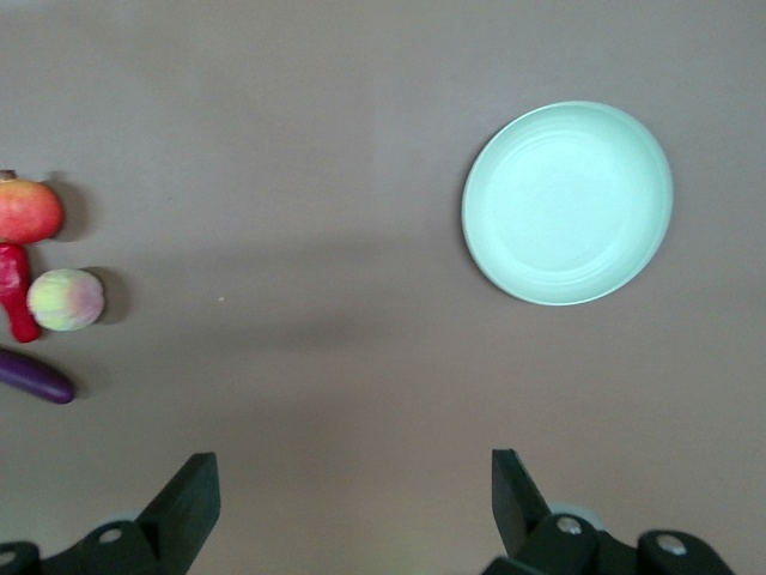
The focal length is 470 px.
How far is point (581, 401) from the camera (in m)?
0.581
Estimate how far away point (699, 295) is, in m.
0.540
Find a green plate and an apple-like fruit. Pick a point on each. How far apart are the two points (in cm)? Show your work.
Green plate: at (567, 198), depth ≈ 52.6 cm
Apple-like fruit: at (30, 209), depth ≈ 53.9 cm
Offset in the image plane ≈ 62.5 cm
Depth offset = 53.9 − 52.6 = 1.3 cm
Straight-line distance = √(offset in the image plane² + depth offset²) = √(62.5² + 1.3²) = 62.5 cm
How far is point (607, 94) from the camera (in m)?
0.504
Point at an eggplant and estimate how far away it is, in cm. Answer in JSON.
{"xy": [22, 371], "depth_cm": 61.3}
